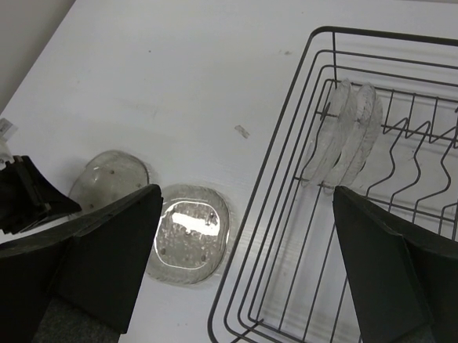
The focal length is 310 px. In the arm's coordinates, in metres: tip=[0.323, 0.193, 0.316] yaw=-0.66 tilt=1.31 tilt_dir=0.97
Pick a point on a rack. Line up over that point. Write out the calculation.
Rack: at (427, 171)
Going straight down, the gripper lands at: (307, 256)
Gap right in the picture ≈ 0.170 m
Gap up in the picture ≈ 0.107 m
Picture right, in the arm's axes = (cos(yaw), sin(yaw)) = (cos(-0.66), sin(-0.66)) = (0.790, -0.613)
Picture up, in the arm's axes = (-sin(yaw), cos(yaw)) = (0.613, 0.790)
Move = gap right × picture right + gap up × picture up = 0.170 × (0.790, -0.613) + 0.107 × (0.613, 0.790) = (0.200, -0.020) m
Target = tip + move = (0.323, 0.193) + (0.200, -0.020) = (0.523, 0.173) m
Length of the move = √(0.200² + (-0.020)²) = 0.201 m
Lined up to begin with (within 0.02 m)? 0.201 ≥ 0.02, so no
